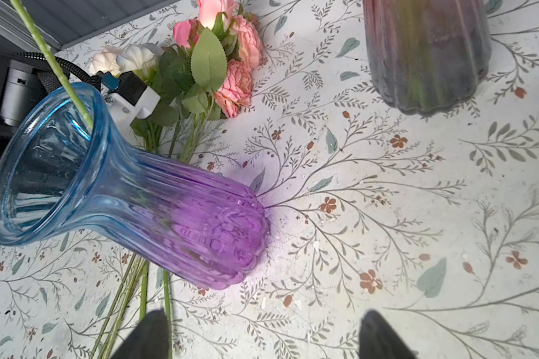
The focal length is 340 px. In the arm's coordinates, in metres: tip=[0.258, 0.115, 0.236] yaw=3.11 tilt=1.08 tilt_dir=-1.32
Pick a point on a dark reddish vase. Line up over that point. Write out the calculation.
Dark reddish vase: at (428, 32)
Spot straight below the gripper: (392, 344)
Error right in the picture ≈ 0.079 m
Error up in the picture ≈ 0.180 m
Picture right, in the arm's axes = (cos(yaw), sin(yaw)) = (cos(3.11), sin(3.11)) = (-1.000, 0.032)
Picture up, in the arm's axes = (-sin(yaw), cos(yaw)) = (-0.032, -1.000)
Move = error right × picture right + error up × picture up = 0.079 × (-1.000, 0.032) + 0.180 × (-0.032, -1.000) = (-0.085, -0.177) m
Goal = tip + move = (0.258, 0.115) + (-0.085, -0.177) = (0.173, -0.062) m
Length of the move = √((-0.085)² + (-0.177)²) = 0.196 m
Lined up to begin with (within 0.02 m)? 0.196 ≥ 0.02, so no
